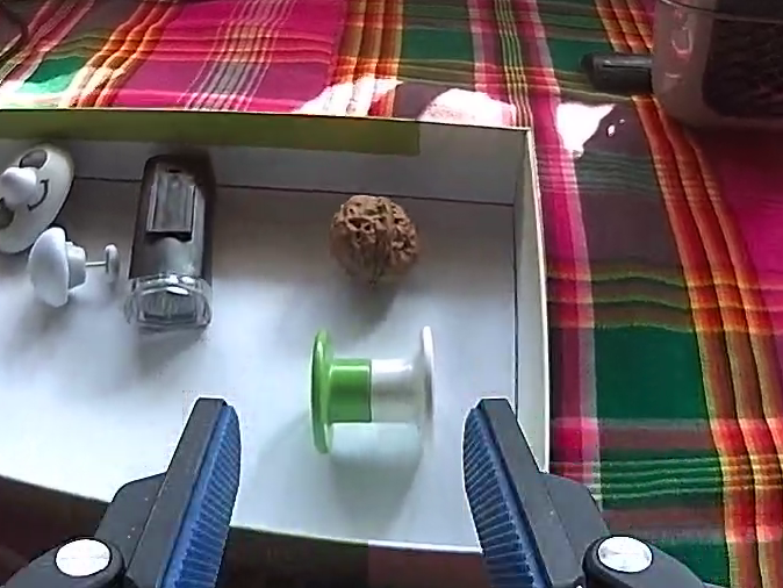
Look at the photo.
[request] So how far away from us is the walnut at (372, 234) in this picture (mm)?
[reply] About 219 mm
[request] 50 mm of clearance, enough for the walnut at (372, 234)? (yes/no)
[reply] Yes
